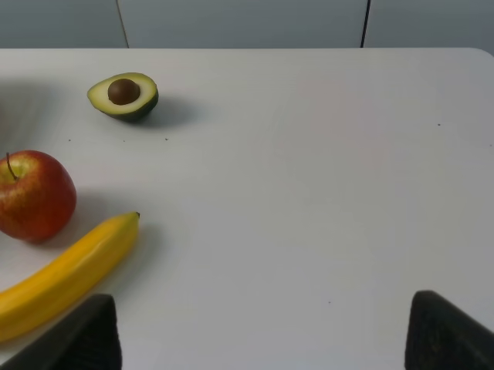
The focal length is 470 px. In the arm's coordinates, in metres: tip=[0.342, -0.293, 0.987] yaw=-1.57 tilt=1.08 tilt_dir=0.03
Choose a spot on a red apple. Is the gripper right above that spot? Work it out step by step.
Red apple: pixel (34, 195)
Where the gripper would land: below the picture
Error right in the picture: about -0.190 m
Error up in the picture: about 0.205 m
Picture right, in the arm's axes = (cos(yaw), sin(yaw)) = (cos(-1.57), sin(-1.57)) = (0.001, -1.000)
Picture up, in the arm's axes = (-sin(yaw), cos(yaw)) = (1.000, 0.001)
Move = error right * picture right + error up * picture up = -0.190 * (0.001, -1.000) + 0.205 * (1.000, 0.001) = (0.205, 0.190) m
Target = tip + move = (0.342, -0.293) + (0.205, 0.190) = (0.547, -0.103) m
Distance to move = sqrt(0.205^2 + 0.190^2) = 0.280 m
Lined up (within 0.02 m)? 0.280 >= 0.02, so no
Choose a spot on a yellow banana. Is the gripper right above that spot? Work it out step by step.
Yellow banana: pixel (65, 273)
Where the gripper would land: below the picture
Error right in the picture: about -0.158 m
Error up in the picture: about 0.142 m
Picture right, in the arm's axes = (cos(yaw), sin(yaw)) = (cos(-1.57), sin(-1.57)) = (0.001, -1.000)
Picture up, in the arm's axes = (-sin(yaw), cos(yaw)) = (1.000, 0.001)
Move = error right * picture right + error up * picture up = -0.158 * (0.001, -1.000) + 0.142 * (1.000, 0.001) = (0.142, 0.158) m
Target = tip + move = (0.342, -0.293) + (0.142, 0.158) = (0.484, -0.135) m
Distance to move = sqrt(0.142^2 + 0.158^2) = 0.212 m
Lined up (within 0.02 m)? 0.212 >= 0.02, so no
